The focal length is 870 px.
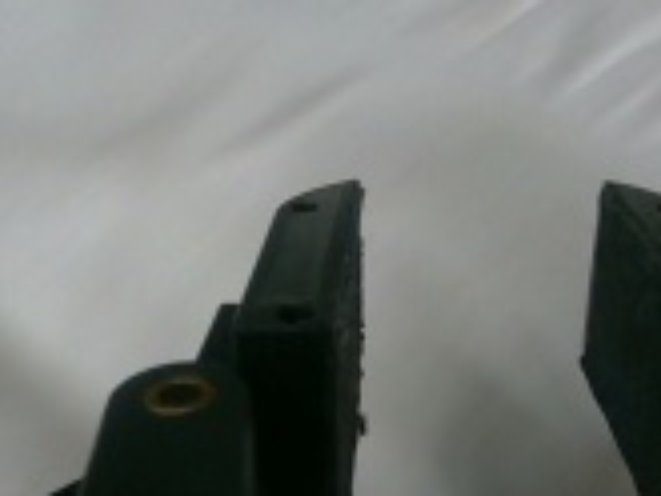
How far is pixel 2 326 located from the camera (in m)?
0.204

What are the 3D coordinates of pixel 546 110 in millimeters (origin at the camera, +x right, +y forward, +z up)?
(54, 212, 34)

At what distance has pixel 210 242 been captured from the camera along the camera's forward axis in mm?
209

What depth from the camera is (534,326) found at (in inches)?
7.11

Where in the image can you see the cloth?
(146, 42)

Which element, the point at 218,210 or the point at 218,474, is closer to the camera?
the point at 218,474

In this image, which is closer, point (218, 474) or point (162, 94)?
point (218, 474)

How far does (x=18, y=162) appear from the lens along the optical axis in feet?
0.758

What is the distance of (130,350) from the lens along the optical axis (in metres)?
0.196

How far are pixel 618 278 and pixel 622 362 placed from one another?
0.011 meters

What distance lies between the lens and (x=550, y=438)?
169 mm

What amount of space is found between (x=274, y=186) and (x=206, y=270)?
0.089 feet

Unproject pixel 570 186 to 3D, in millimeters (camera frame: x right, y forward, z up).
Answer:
(56, 199, 14)

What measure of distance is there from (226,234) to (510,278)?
0.068 meters

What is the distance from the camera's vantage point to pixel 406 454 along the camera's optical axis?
0.557 feet

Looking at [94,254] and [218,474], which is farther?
[94,254]

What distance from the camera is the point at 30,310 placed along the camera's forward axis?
0.674 feet

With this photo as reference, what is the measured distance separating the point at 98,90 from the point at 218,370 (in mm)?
183
